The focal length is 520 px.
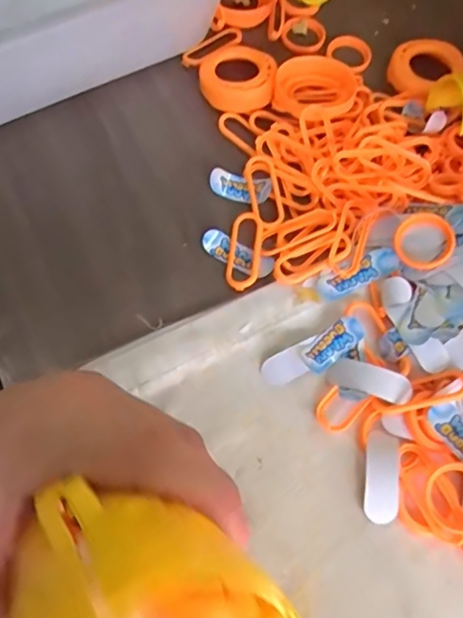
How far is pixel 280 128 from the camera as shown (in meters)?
0.36

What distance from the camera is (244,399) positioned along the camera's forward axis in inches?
11.84

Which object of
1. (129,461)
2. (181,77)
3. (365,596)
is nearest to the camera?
(129,461)

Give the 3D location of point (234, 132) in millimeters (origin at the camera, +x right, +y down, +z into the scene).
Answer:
(2, -129, 377)

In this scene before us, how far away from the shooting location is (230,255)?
1.097 ft

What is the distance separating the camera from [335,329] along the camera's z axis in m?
0.31

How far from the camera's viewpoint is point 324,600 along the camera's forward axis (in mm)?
263

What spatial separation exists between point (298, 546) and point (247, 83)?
301 mm

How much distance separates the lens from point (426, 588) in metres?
0.27

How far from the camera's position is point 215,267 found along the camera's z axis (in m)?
0.34

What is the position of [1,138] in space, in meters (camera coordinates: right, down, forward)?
(-0.163, -0.121, 0.368)

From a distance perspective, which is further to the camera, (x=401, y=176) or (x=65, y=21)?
(x=401, y=176)

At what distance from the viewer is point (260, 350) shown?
0.31m

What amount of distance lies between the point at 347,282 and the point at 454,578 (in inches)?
6.62

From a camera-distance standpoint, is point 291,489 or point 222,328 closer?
point 291,489

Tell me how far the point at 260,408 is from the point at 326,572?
0.09 m

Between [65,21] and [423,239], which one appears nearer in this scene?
[65,21]

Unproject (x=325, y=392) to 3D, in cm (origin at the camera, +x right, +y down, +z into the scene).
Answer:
(5.4, 4.8, 30.2)

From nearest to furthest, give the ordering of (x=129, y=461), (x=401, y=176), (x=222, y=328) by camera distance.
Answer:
(x=129, y=461) → (x=222, y=328) → (x=401, y=176)

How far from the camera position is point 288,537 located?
10.66 inches

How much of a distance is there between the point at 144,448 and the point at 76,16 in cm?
25.4

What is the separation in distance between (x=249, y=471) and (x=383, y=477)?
2.80 inches

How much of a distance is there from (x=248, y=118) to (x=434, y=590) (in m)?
0.31
